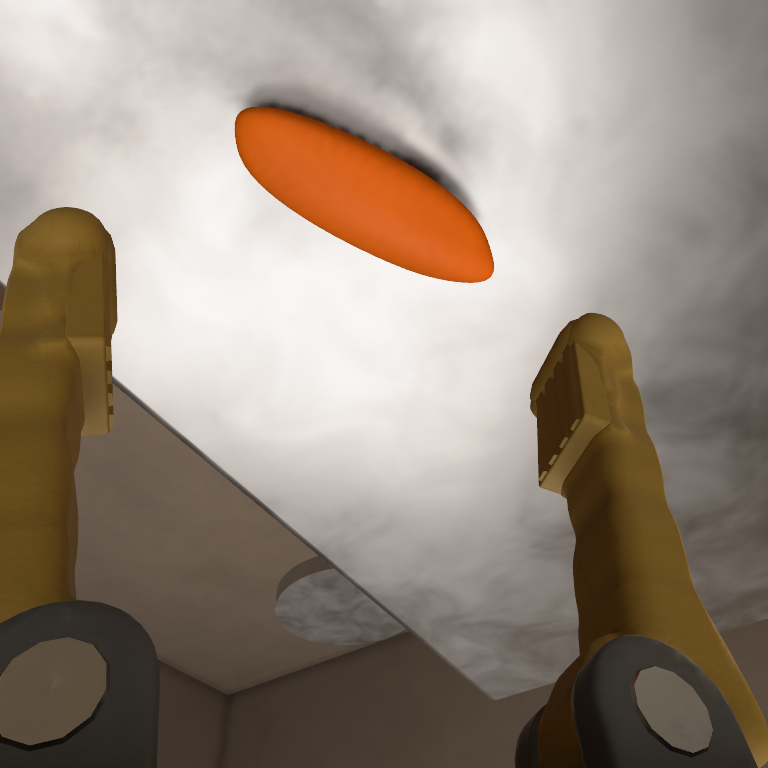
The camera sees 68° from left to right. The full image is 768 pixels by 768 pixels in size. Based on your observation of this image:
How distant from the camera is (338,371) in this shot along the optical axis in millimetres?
243

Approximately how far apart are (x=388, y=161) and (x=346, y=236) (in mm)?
27

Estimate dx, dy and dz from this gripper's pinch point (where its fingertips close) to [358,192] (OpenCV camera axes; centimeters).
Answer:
(0.1, -4.2, 3.8)

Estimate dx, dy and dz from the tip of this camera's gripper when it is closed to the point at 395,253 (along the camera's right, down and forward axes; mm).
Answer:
(12, -27, 54)

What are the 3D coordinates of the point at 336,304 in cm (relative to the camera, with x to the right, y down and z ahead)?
(-1.9, -3.1, 22.2)

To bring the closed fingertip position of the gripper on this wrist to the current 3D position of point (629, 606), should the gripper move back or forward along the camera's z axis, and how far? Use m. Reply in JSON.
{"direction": "back", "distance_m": 0.055}

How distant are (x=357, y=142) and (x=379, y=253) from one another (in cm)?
3.6

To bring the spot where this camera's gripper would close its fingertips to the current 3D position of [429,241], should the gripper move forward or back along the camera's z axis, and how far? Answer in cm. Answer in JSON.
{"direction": "forward", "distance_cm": 5.0}

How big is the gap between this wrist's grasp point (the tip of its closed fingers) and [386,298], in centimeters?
8.9

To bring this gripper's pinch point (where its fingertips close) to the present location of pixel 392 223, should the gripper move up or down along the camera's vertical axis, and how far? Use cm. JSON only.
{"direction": "up", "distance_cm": 3.5}

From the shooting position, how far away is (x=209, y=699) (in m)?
2.051

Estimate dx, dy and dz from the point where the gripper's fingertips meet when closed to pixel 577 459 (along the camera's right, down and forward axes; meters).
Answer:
(0.048, 0.031, -0.020)

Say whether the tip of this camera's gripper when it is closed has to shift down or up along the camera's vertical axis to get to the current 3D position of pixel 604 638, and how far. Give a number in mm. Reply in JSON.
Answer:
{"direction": "down", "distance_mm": 51}

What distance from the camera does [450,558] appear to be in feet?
1.107

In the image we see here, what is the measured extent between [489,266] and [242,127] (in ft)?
0.300

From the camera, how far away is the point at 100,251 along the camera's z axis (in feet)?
0.355

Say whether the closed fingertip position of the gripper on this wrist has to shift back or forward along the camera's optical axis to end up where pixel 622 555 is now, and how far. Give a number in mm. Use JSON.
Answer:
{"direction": "back", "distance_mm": 48}

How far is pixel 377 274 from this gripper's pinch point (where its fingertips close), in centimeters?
8.4

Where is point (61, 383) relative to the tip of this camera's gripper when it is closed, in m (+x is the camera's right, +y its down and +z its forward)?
(-0.039, 0.016, -0.052)

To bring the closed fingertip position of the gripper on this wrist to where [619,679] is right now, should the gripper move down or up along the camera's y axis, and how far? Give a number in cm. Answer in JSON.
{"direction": "down", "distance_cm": 5.0}
